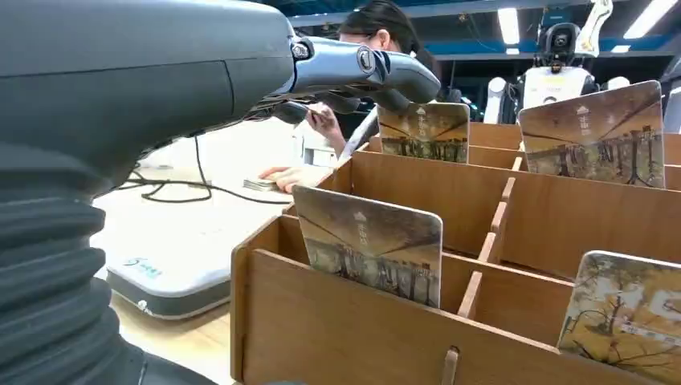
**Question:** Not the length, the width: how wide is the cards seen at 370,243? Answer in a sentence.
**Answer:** The real-world width of the cards seen at 370,243 is close to 5.4 cm.

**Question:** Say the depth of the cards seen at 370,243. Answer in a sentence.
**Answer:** Along the camera's viewing axis, the cards seen at 370,243 is 12.2 cm out.

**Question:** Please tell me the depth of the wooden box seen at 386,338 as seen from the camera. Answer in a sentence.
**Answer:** The distance from the camera to the wooden box seen at 386,338 is 12.7 cm.

